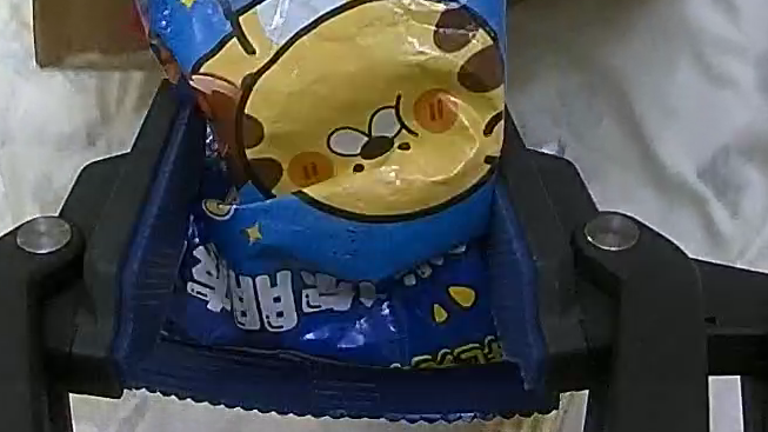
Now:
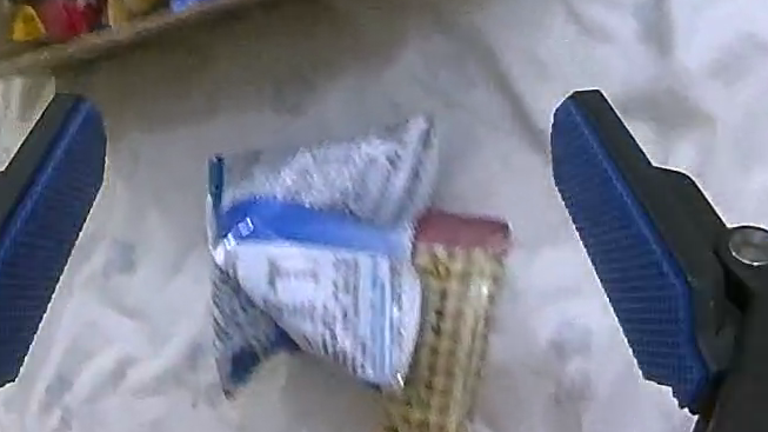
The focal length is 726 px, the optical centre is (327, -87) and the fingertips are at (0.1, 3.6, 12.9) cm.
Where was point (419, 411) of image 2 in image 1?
[510, 426]
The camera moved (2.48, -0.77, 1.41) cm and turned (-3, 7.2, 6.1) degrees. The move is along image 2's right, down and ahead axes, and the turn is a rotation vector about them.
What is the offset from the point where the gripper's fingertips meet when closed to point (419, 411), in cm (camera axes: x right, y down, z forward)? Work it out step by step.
In image 1: (510, 426)
Lens distortion: too large to triangulate
Depth ≈ 20.6 cm
Right of the camera ≈ 3.2 cm
Down from the camera ≈ 17.2 cm
From the fingertips = (right, down, depth) − fingertips = (3.2, 17.2, 20.6) − (0.1, 3.6, 12.9) = (3.1, 13.6, 7.7) cm
Would the fingertips close on that exact spot? no
